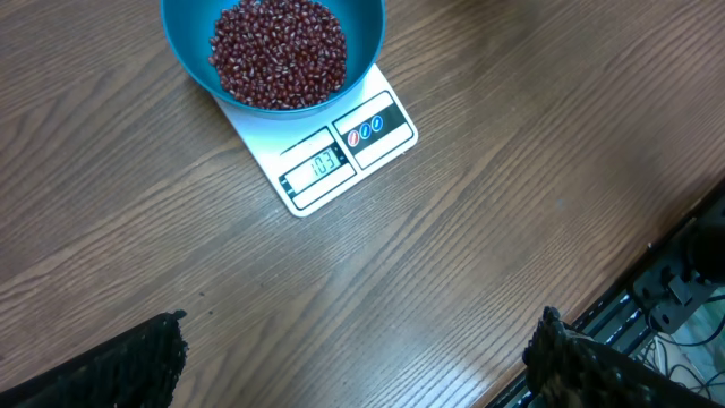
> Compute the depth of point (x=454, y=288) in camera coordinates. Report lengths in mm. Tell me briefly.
383 millimeters or so.
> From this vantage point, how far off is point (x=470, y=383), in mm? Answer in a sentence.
It's roughly 374 millimeters from the lens.
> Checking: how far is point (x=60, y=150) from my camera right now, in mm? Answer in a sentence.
It's about 335 millimeters away.
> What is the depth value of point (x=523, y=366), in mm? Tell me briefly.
384 millimeters, roughly.
